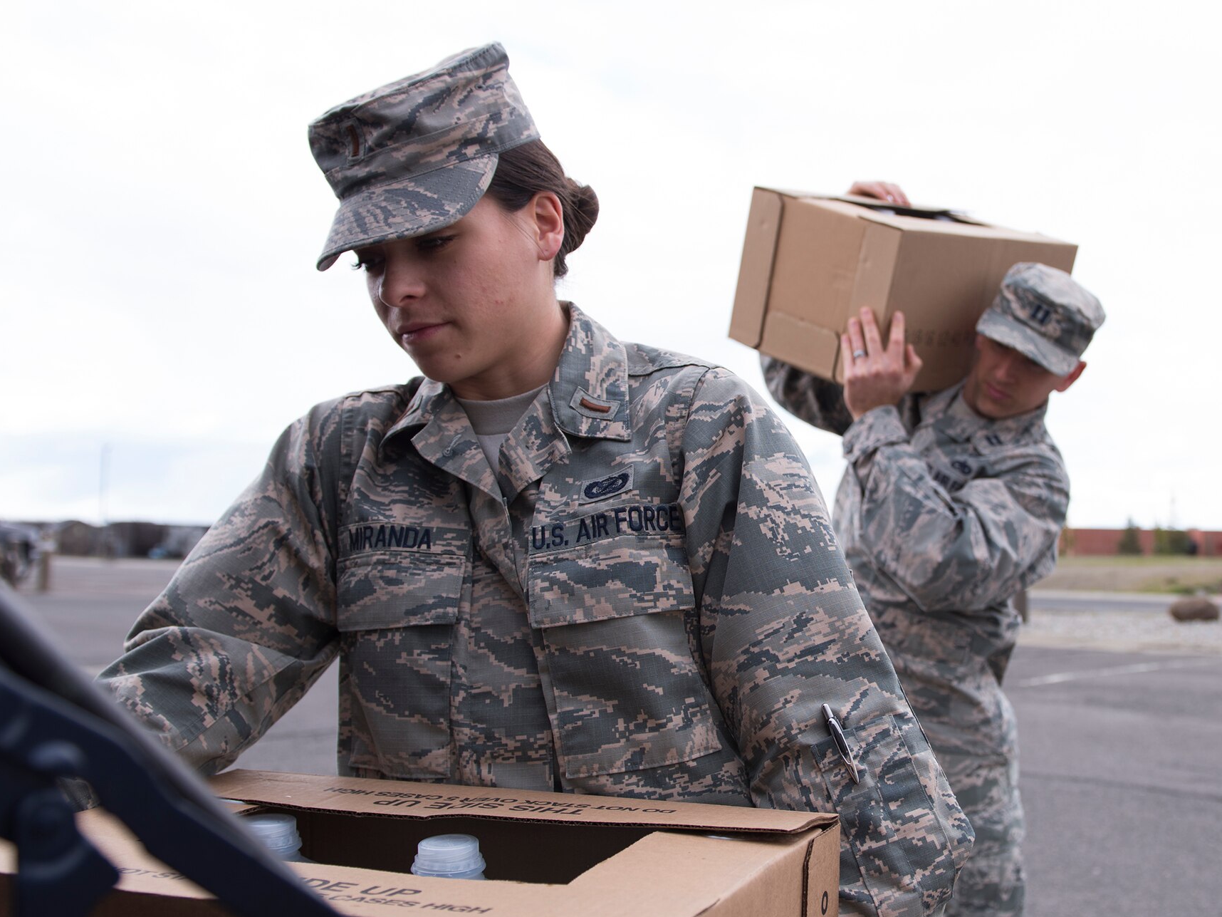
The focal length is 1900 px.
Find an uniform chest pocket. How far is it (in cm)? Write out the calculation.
Pixel: (621, 661)
Opposite edges: (601, 541), (646, 786)
Size in pixels = √((646 − 601)² + (786 − 541)²) = 249 px
Real size ≈ 20.1 cm
Distance from the camera = focal length × real size ÷ size in pixels = 1900 × 20.1 ÷ 249 = 153.4 cm
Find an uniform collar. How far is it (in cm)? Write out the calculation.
Pixel: (568, 389)
Opposite edges: (389, 429), (628, 372)
Size in pixels = √((628 − 389)² + (429 − 372)²) = 246 px
Real size ≈ 21.1 cm
Distance from the camera = focal length × real size ÷ size in pixels = 1900 × 21.1 ÷ 246 = 163.0 cm
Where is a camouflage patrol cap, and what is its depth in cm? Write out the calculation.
Pixel: (417, 148)
Opposite edges: (320, 254), (511, 80)
Size in pixels = √((511 − 320)² + (254 − 80)²) = 258 px
Real size ≈ 21.1 cm
Distance from the camera = focal length × real size ÷ size in pixels = 1900 × 21.1 ÷ 258 = 155.4 cm
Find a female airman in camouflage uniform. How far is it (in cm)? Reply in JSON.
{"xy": [551, 544], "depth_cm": 155.4}
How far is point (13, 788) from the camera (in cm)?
96.4
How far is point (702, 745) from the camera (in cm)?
153.9
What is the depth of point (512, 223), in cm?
158.9
